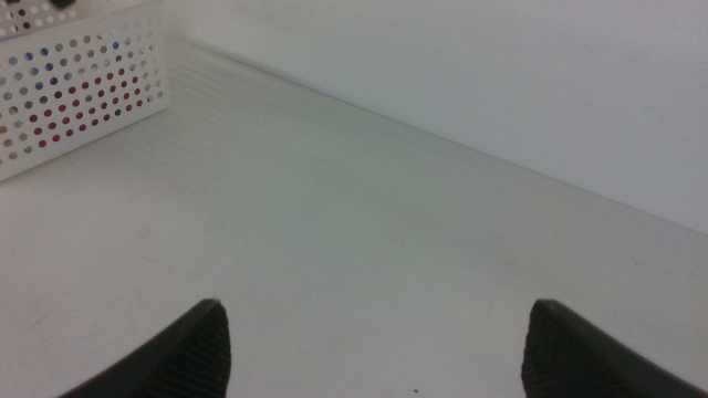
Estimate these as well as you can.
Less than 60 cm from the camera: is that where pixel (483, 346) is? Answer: yes
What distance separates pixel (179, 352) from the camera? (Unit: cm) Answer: Estimated at 9.1 cm.
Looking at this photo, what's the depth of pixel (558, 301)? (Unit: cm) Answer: About 46.9 cm.
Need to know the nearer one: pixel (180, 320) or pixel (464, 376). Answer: Pixel (180, 320).
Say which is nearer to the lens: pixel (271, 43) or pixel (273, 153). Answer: Looks like pixel (273, 153).
